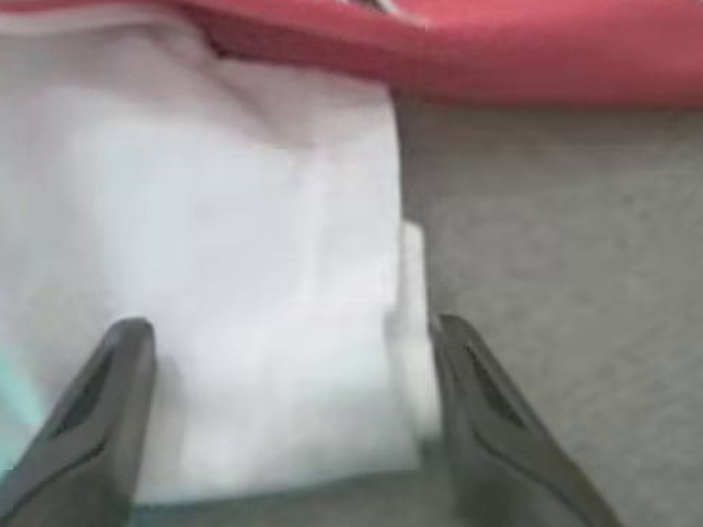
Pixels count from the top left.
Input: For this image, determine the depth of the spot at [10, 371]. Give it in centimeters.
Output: Around 8.8 centimeters
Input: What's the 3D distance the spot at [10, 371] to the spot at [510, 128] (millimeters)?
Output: Around 112 millimeters
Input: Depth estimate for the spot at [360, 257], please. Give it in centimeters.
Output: Around 10.8 centimeters
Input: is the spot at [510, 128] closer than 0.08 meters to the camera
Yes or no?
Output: No
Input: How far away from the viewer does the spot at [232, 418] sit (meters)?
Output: Around 0.093 meters
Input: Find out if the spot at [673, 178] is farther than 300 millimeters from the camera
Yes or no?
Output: No
